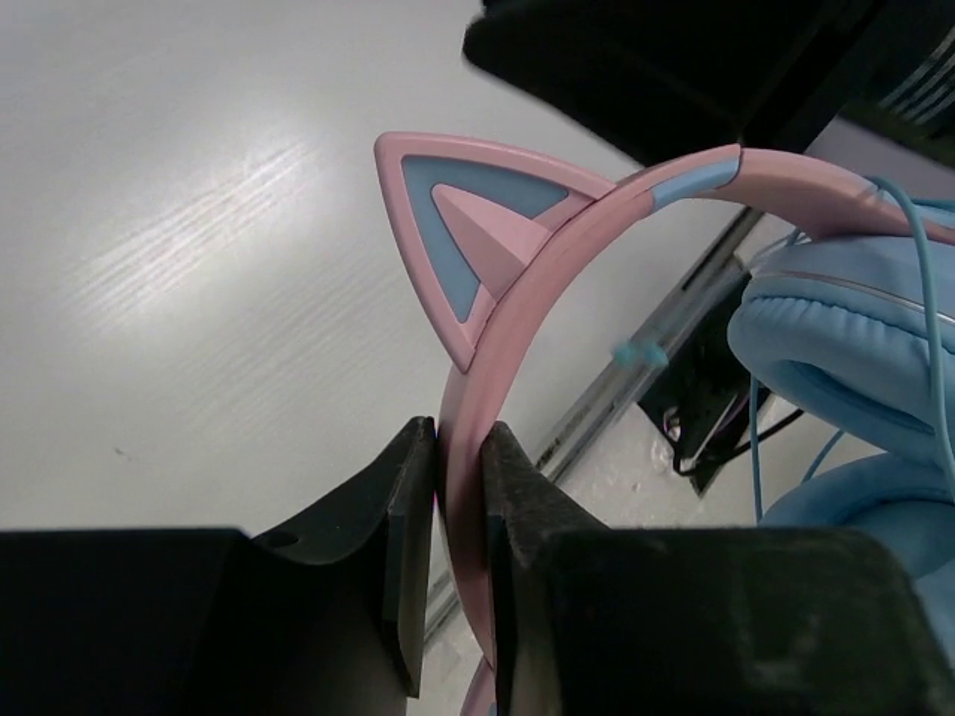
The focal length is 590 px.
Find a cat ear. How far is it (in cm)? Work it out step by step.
Pixel: (472, 205)
Edge pixels: (374, 146), (525, 267)
Size in pixels = √((525 − 374)² + (267 − 146)²) = 193 px
Actual size ≈ 4.1 cm
Distance = focal length × actual size / size in pixels = 590 × 4.1 / 193 = 12.5 cm
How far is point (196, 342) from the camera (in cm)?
35.3
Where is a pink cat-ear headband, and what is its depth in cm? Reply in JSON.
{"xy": [499, 224], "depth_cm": 12.7}
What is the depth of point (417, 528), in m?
0.10
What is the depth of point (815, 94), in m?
0.15
